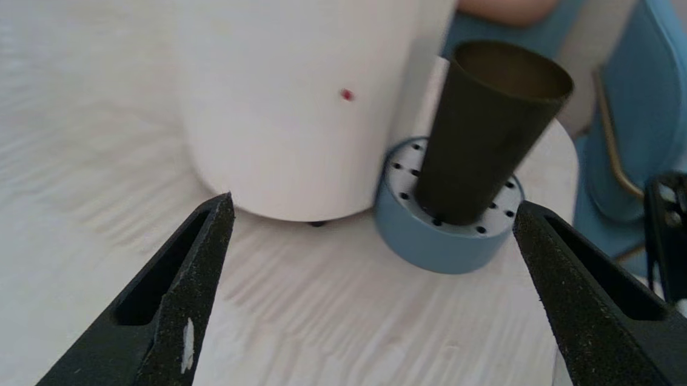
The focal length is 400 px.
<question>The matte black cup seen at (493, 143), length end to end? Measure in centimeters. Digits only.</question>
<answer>12.6</answer>
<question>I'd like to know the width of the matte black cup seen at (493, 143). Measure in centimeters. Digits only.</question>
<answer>6.4</answer>
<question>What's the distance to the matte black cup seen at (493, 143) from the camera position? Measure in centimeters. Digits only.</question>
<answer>24.1</answer>
